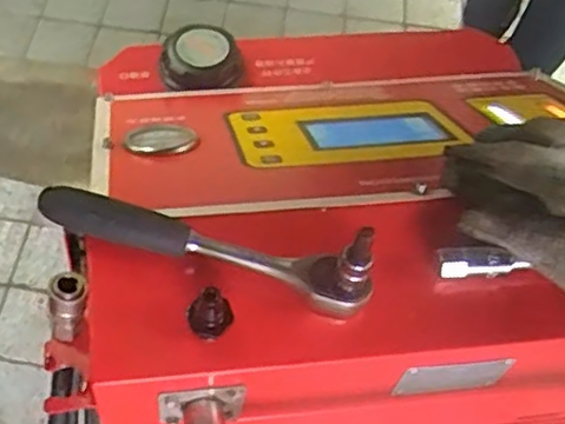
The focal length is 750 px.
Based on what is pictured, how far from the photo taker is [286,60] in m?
0.74

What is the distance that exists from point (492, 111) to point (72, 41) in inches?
56.71

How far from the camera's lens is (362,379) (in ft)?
1.41

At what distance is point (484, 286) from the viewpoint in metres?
0.44

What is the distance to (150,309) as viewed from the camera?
0.41 meters

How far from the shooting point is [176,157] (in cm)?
53.1

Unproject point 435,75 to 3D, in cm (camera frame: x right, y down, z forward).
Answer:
(13.8, -12.4, 70.3)

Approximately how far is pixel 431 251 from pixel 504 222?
1.73 inches

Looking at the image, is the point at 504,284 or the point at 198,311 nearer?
the point at 198,311

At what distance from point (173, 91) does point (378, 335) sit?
0.35 meters

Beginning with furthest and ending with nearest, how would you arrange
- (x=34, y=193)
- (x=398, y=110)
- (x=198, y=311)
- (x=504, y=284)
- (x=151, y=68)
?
(x=34, y=193)
(x=151, y=68)
(x=398, y=110)
(x=504, y=284)
(x=198, y=311)

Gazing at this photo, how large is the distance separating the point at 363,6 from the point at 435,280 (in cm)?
168.3

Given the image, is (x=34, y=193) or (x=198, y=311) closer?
(x=198, y=311)

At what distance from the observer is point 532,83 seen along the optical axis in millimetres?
671

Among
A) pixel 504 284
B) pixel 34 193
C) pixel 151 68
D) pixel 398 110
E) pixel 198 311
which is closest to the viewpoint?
pixel 198 311

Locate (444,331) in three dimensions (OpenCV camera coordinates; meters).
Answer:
(0.089, 0.067, 0.420)

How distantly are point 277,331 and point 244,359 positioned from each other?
2.5cm

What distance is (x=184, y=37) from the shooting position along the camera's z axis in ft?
2.27

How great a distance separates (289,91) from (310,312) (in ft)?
1.00

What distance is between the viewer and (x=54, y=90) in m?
1.76

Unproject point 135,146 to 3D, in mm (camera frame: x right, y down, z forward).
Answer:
(-107, -47, 537)

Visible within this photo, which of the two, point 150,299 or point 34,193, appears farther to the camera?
point 34,193

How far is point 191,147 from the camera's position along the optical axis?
1.780 ft
